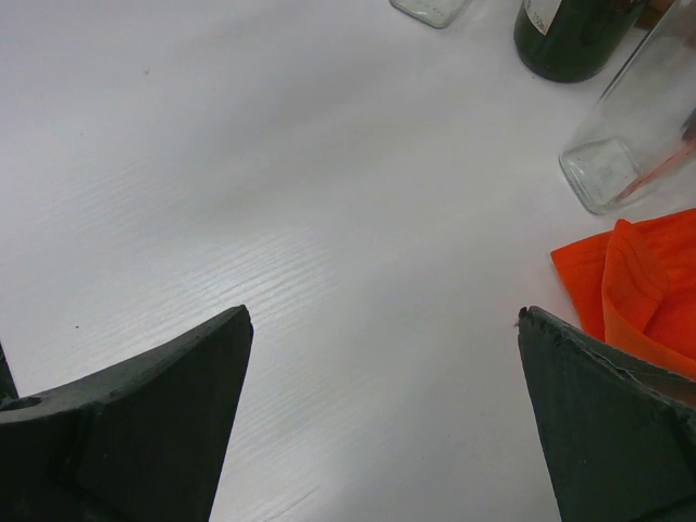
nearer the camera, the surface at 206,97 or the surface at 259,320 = surface at 259,320
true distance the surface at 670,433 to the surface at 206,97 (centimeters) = 33.8
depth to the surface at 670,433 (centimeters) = 6.5
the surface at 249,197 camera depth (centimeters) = 31.2
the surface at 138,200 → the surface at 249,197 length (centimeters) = 7.1
